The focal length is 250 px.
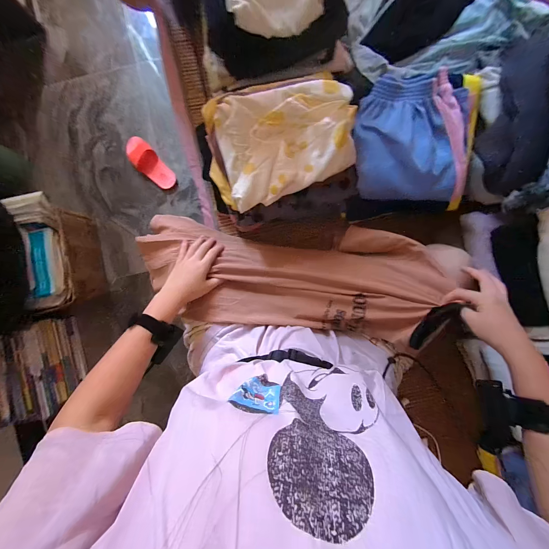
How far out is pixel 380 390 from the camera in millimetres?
336

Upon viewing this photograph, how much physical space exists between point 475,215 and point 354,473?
1.764 ft

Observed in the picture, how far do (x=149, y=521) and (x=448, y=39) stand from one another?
0.908m

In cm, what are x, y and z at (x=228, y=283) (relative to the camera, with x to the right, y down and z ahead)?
(-9.1, 1.8, 49.2)

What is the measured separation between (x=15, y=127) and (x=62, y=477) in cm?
127.2

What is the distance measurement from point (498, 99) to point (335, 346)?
545mm

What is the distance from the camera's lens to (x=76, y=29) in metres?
1.005

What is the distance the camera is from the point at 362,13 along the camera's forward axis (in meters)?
0.558

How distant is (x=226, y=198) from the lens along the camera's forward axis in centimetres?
47.8

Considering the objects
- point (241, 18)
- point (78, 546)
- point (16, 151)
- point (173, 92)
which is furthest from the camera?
point (16, 151)

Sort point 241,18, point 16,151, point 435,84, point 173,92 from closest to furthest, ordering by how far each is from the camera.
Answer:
point 241,18 < point 435,84 < point 173,92 < point 16,151

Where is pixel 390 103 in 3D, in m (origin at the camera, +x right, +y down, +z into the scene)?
(0.218, -0.321, 0.464)

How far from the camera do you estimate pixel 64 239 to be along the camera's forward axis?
2.706 ft

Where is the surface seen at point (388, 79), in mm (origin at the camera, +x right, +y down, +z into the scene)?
(218, -374, 474)

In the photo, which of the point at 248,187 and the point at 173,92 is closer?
the point at 248,187

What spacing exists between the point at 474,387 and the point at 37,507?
765mm

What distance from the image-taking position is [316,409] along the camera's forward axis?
0.272 meters

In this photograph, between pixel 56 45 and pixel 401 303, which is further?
pixel 56 45

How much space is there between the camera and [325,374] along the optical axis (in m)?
0.338

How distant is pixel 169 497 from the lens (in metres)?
0.171

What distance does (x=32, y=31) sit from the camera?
0.934 m

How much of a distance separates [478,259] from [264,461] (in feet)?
1.824

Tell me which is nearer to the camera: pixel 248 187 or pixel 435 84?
pixel 248 187
